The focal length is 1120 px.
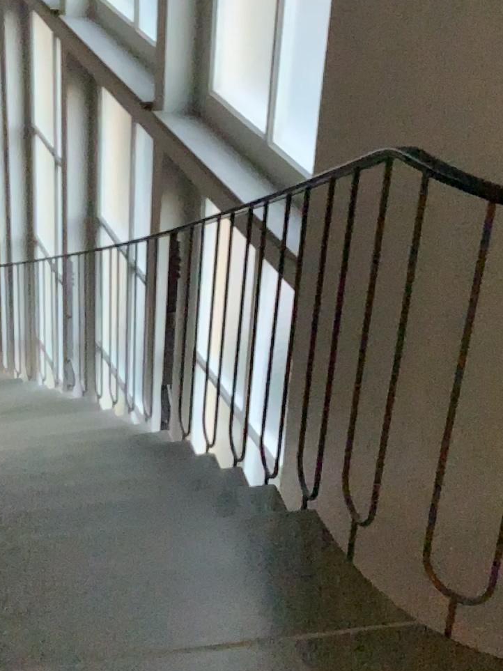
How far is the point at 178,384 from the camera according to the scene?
157 inches

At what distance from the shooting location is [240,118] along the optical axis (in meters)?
4.69

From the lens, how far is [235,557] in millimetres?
2357

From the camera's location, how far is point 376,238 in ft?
7.69

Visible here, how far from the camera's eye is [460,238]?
2.69 meters

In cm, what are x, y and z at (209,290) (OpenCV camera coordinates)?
(-14, -15, 383)

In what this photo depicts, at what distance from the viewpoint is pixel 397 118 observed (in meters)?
2.87

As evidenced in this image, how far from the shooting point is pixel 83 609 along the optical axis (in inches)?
86.1

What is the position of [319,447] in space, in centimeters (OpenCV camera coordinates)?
(17, 28, 278)

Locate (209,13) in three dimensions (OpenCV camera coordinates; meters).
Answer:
(-0.18, -1.36, 4.66)

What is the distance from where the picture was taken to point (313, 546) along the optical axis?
8.04ft

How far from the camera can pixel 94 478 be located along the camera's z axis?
3104 mm
